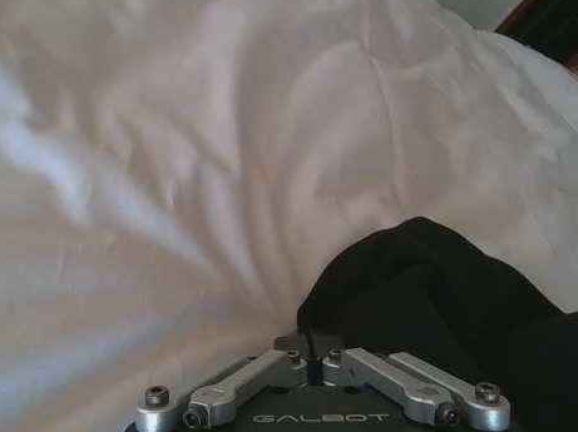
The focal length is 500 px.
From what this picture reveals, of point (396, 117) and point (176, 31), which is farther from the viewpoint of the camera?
point (396, 117)

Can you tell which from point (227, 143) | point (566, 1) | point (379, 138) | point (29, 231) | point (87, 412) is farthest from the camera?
point (566, 1)

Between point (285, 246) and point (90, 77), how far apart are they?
128mm

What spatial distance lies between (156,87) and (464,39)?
3.146ft

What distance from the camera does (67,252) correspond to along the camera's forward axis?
6.27 inches

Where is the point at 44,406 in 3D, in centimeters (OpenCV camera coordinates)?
(-6.5, 5.1, 12.8)

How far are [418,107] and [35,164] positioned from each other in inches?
15.40

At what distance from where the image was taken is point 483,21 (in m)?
3.282

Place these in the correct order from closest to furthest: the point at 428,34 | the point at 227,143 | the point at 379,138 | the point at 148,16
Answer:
the point at 227,143, the point at 148,16, the point at 379,138, the point at 428,34

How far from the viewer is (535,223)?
467mm

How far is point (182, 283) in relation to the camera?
0.175 metres

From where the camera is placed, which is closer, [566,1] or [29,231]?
[29,231]

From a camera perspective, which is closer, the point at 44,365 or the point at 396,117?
the point at 44,365

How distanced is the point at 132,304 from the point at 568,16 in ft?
11.681

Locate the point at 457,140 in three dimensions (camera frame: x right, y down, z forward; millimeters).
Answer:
(168, -75, 500)

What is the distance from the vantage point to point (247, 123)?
27.7cm

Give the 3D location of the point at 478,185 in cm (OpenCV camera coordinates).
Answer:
(16.9, -2.7, 44.4)

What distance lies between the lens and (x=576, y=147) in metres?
0.817

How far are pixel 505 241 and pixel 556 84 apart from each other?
0.975 metres

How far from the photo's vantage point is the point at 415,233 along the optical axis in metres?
0.272

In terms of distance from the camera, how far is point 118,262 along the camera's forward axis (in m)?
0.167

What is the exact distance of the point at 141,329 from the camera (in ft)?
0.515

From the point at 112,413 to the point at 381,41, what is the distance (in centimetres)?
54.2
